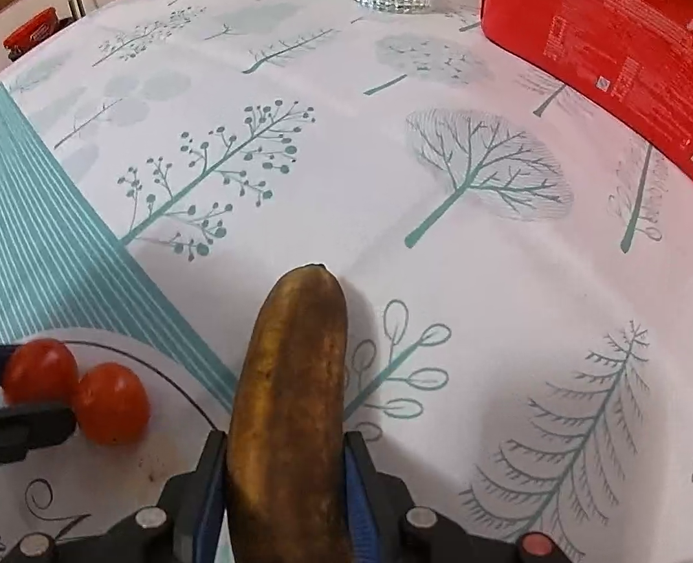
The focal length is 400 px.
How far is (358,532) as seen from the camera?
0.08m

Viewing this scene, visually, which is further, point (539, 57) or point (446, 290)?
point (539, 57)

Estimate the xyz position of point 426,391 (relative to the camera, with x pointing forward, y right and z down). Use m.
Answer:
(0.136, 0.029, 0.039)

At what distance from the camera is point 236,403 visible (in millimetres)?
103

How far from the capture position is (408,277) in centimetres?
15.9

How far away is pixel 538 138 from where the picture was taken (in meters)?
0.21

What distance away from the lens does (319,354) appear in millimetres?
112

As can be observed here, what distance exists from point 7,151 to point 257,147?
0.22m

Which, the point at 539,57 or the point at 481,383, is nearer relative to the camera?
the point at 481,383

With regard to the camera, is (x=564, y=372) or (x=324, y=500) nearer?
(x=324, y=500)

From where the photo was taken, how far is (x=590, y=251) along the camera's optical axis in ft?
0.57

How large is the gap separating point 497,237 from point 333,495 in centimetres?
13.2

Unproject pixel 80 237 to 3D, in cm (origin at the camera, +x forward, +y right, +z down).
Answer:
(16.8, -13.3, -2.7)

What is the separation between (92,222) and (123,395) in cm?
10.9

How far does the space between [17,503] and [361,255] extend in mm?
184

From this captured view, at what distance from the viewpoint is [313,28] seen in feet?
0.90

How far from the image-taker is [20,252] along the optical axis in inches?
6.45

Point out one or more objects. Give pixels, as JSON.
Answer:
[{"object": "red packet", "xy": [671, 56]}]
